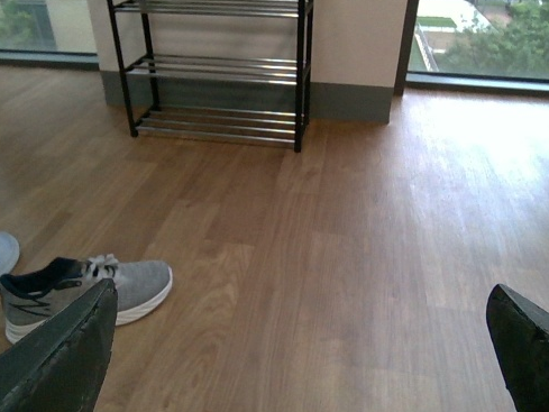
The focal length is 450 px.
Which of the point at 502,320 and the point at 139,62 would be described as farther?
the point at 139,62

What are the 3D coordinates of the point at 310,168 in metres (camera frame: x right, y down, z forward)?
(0.095, -0.099, 1.184)

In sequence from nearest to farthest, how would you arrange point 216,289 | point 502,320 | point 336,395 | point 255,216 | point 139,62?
1. point 502,320
2. point 336,395
3. point 216,289
4. point 255,216
5. point 139,62

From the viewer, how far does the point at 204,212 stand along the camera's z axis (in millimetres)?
1006

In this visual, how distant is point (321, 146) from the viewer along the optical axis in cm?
129.4

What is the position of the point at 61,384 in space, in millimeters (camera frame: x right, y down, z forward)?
(-37, 31, 76)

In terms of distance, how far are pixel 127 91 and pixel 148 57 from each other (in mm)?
125

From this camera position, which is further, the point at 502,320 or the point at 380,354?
the point at 380,354

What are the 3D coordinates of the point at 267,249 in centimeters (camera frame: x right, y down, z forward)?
(-1.4, 8.7, 90.0)

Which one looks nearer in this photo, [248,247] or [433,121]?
[248,247]

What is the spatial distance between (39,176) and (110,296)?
1180mm

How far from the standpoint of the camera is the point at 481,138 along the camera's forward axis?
1.332 meters

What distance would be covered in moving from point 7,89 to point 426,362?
1733mm

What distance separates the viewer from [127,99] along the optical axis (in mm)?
1373

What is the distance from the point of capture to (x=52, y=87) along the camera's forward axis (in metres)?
1.701

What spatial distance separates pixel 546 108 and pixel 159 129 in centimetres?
130.1

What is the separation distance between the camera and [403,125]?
1.419m

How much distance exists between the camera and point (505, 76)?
5.398 ft

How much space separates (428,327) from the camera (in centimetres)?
74.0

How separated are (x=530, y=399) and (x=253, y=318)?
2.258 ft

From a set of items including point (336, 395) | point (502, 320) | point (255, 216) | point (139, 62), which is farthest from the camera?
point (139, 62)

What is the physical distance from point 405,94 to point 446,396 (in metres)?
1.236

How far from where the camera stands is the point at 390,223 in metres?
0.975
